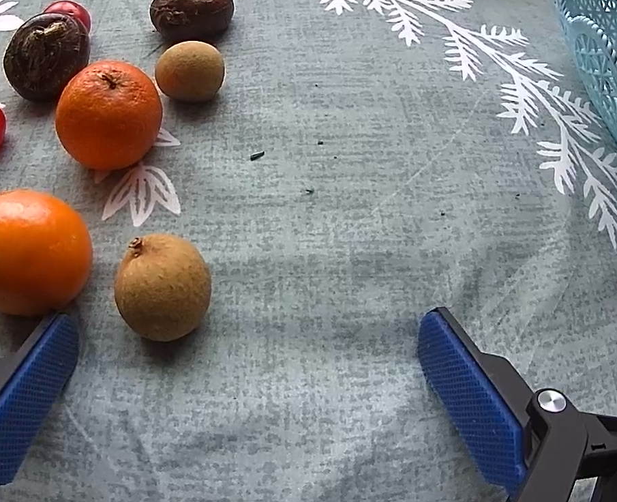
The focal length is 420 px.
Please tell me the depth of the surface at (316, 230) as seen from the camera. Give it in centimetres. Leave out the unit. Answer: 13.0
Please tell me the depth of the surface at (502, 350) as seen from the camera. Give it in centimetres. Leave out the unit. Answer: 11.5
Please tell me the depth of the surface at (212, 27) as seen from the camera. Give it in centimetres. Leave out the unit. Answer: 17.0
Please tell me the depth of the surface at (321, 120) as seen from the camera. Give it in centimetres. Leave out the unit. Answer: 15.3
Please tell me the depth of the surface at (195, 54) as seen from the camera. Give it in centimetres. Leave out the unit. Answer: 14.0
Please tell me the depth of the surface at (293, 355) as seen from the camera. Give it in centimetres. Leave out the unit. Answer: 11.1
